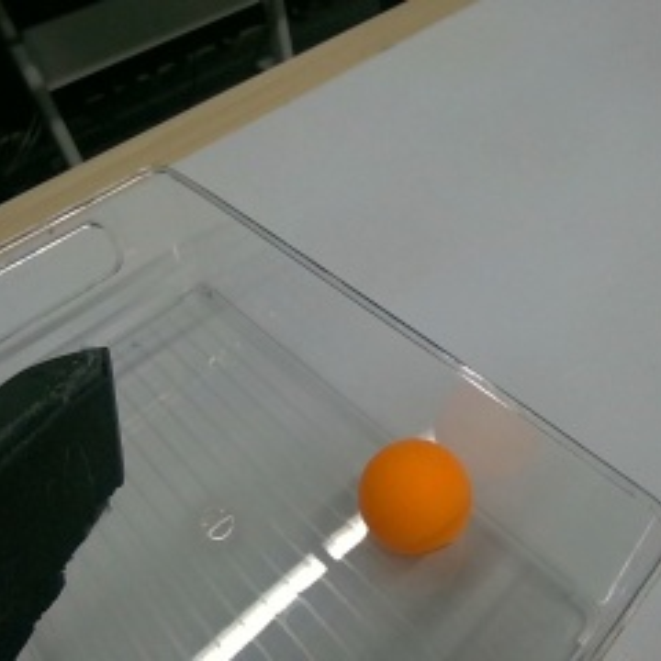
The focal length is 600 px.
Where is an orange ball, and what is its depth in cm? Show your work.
Location: (411, 486)
Edges: (389, 445), (439, 546)
Span in the image = √((439 − 389)² + (546 − 445)²) = 113 px
Physical span ≈ 3.8 cm
Depth = focal length × physical span ÷ span in the image = 600 × 3.8 ÷ 113 = 20.2 cm
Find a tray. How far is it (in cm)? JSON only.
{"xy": [274, 375], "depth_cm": 29.1}
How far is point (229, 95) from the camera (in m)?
0.541
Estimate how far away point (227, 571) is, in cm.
23.0
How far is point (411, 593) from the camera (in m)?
0.219
